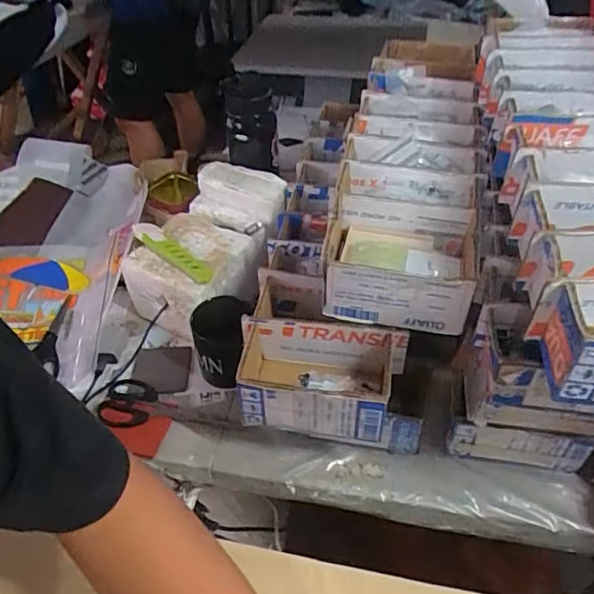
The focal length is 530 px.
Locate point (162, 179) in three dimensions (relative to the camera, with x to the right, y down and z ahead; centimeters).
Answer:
(-25.5, -22.3, 100.5)

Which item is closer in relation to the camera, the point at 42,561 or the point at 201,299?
the point at 42,561

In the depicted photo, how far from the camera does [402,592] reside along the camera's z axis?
1.346 feet

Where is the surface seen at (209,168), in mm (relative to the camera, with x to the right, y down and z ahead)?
(-146, -215, 884)

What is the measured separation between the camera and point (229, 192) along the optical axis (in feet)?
2.676

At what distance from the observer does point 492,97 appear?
2.258 ft

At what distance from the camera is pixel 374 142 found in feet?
2.337

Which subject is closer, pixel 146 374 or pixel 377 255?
pixel 377 255

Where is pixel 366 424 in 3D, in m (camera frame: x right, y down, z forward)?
(0.070, 0.130, 0.539)

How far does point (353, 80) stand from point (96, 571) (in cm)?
116.9

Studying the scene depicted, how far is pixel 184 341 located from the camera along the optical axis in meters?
0.782

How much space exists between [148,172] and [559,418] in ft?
2.757

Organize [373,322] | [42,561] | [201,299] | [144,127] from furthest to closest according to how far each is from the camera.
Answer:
[144,127]
[201,299]
[373,322]
[42,561]

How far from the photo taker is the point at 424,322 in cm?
56.3

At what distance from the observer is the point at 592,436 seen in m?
0.560

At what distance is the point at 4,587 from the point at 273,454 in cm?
30.3

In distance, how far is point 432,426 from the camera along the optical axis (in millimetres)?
695

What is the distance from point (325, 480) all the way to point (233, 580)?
29.6cm

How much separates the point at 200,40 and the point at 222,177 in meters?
1.974

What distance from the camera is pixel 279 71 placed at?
1.498 meters

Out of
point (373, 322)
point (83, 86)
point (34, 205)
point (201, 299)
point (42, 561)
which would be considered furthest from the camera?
point (83, 86)

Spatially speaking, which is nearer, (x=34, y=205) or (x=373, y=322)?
(x=373, y=322)

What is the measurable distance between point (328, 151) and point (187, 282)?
0.336m
